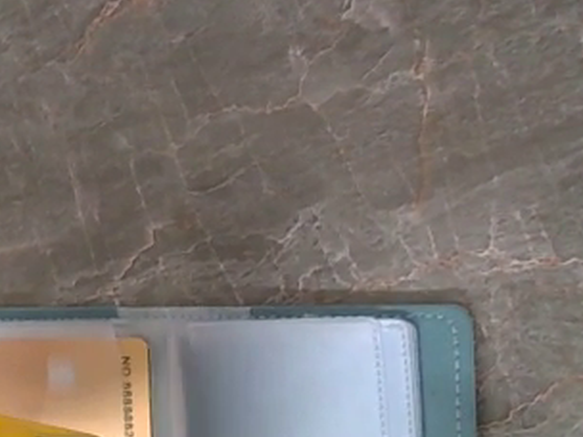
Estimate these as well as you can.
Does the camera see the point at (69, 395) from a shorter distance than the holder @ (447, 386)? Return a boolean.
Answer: False
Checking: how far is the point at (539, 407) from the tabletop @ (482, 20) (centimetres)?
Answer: 9.4
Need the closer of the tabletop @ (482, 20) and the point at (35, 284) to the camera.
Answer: tabletop @ (482, 20)
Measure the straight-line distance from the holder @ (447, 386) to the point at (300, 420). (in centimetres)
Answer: 3.9
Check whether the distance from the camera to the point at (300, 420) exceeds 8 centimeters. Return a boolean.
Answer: True
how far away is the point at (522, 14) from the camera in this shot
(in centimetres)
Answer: 18.0
